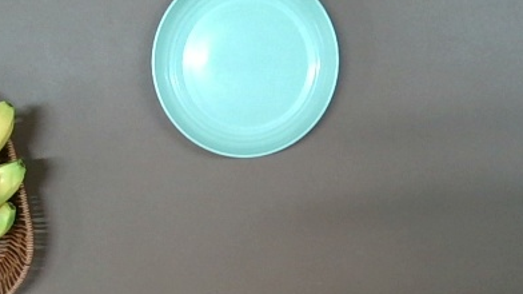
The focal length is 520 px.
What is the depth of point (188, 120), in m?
0.58
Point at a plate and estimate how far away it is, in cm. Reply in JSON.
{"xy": [243, 62], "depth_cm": 57.0}
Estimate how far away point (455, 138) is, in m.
0.58
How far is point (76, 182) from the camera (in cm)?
60.8
